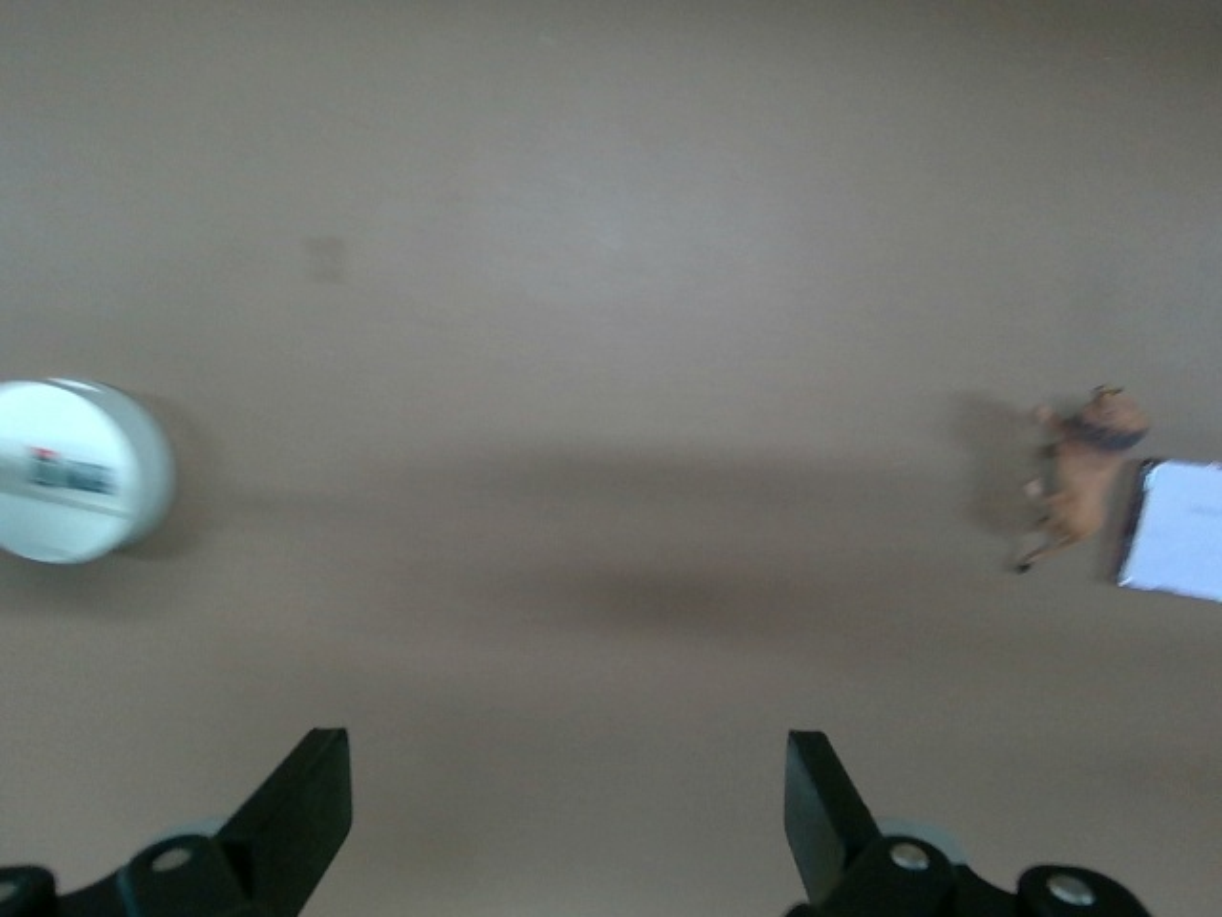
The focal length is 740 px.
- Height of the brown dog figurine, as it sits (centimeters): 5.8
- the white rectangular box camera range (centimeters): 47.4
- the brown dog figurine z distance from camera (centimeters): 43.6
